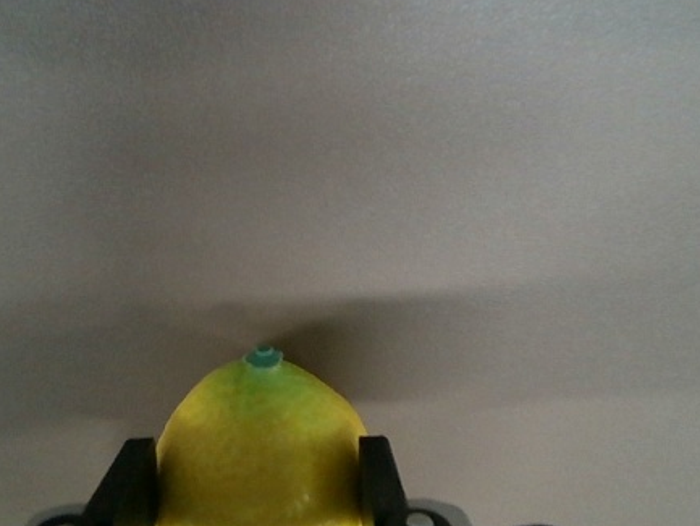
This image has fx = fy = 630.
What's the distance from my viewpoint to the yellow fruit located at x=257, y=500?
140 millimeters
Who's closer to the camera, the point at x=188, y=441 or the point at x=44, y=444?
The point at x=188, y=441
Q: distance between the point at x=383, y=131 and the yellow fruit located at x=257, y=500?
90 millimeters
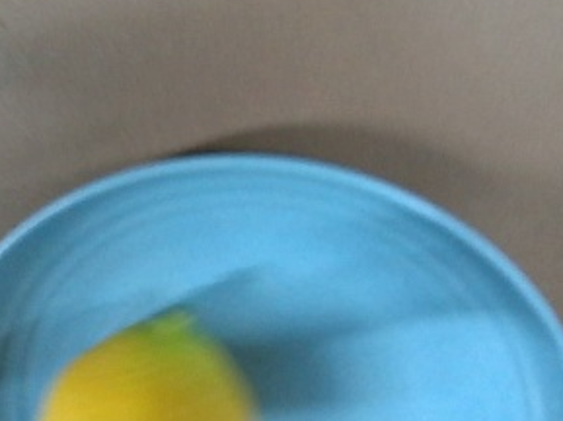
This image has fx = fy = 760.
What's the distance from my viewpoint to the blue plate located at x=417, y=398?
223 millimeters
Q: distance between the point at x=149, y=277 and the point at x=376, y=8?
98 millimeters
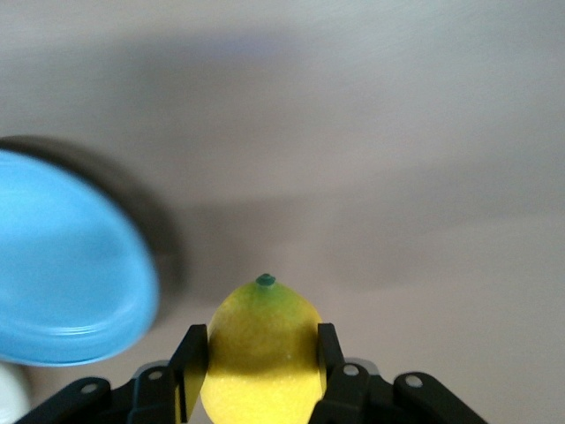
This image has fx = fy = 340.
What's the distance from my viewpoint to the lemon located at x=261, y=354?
139 millimeters
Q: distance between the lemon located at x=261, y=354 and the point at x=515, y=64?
220 millimeters
